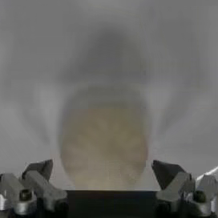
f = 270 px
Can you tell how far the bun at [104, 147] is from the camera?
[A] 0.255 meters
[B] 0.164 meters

[A] 0.255 meters

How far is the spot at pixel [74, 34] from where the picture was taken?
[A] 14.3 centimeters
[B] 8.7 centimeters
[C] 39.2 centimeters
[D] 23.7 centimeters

[D] 23.7 centimeters

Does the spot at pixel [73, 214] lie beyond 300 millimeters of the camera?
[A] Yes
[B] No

[B] No

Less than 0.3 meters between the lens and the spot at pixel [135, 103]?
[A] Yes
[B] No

[A] Yes

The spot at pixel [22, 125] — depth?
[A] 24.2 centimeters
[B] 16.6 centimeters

[A] 24.2 centimeters

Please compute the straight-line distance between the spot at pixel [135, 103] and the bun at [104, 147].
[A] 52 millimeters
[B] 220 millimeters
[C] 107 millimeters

[A] 52 millimeters

